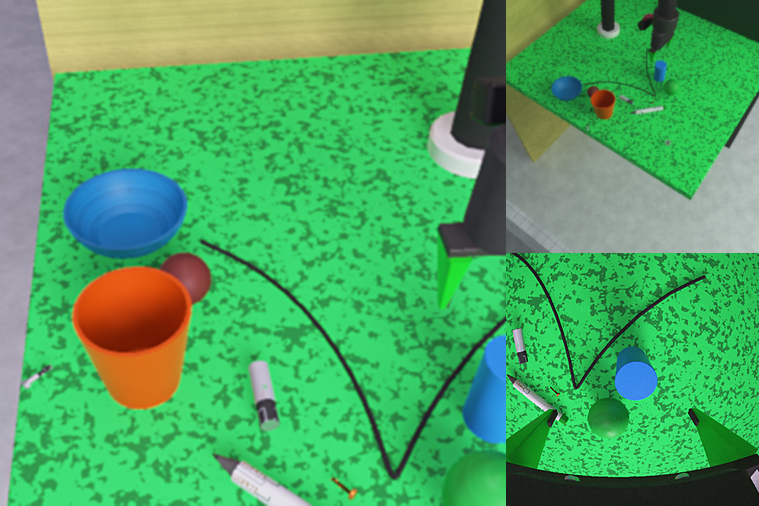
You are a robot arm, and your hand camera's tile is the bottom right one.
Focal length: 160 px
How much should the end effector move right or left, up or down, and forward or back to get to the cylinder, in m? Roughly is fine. Looks like 0.01 m to the right, 0.00 m up and 0.05 m forward.
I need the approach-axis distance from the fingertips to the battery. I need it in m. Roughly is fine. 0.11 m or so.
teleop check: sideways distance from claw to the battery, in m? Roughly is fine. Roughly 0.14 m to the left for the battery.
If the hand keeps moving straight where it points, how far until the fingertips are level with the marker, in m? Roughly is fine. About 0.11 m, forward only.
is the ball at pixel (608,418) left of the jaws yes
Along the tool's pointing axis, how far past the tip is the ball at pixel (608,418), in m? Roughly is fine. Approx. 0.07 m.
